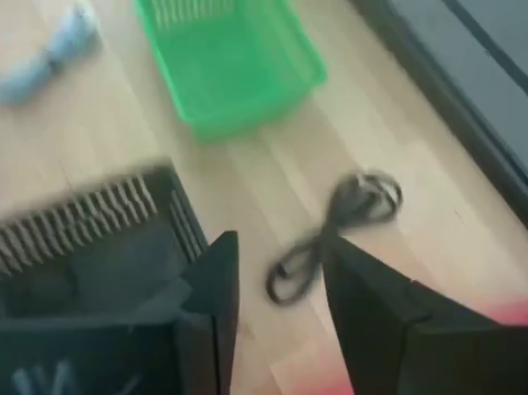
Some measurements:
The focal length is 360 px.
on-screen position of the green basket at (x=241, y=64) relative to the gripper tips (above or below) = above
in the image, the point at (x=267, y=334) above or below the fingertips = below
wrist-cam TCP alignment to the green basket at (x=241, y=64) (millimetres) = 27 to the left, then 53 up
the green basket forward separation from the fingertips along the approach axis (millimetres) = 251
